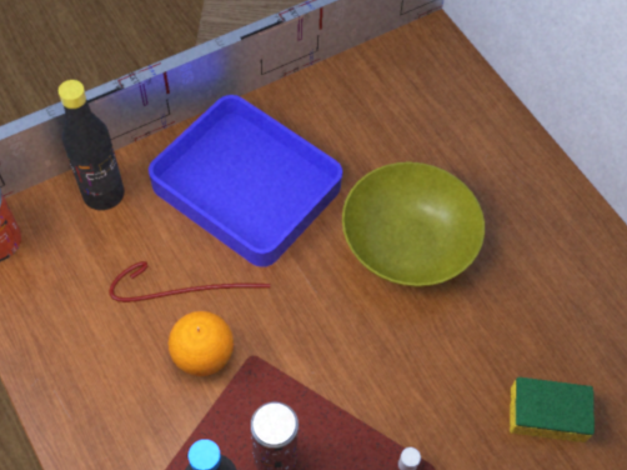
<question>In three-dimensional space, how far apart are the cylinder at (409, 460) and the spot at (211, 289)? (Unit: meters) Reply in plain English.</question>
<answer>Roughly 0.35 meters.</answer>
<question>Estimate how far from the lens the spot at (295, 103) is. (Unit: meters) Reply in plain English.</question>
<answer>It's roughly 1.42 meters from the lens.</answer>
<question>how far away is the cylinder at (409, 460) from the camera in this shot
(Unit: meters) Reply in plain English.</question>
<answer>1.11 meters.</answer>
<question>Taking 1 meter as the threshold, is the spot at (157, 55) beyond it from the camera? True or false?</question>
<answer>True.</answer>
<question>Determine whether the spot at (106, 101) is positioned at a distance of less than 2.8 meters from the camera. True or false?</question>
<answer>True.</answer>
<question>Which object has the greater depth, the spot at (528, 95) or the spot at (214, 395)? Reply in plain English.</question>
<answer>The spot at (528, 95), by depth.</answer>
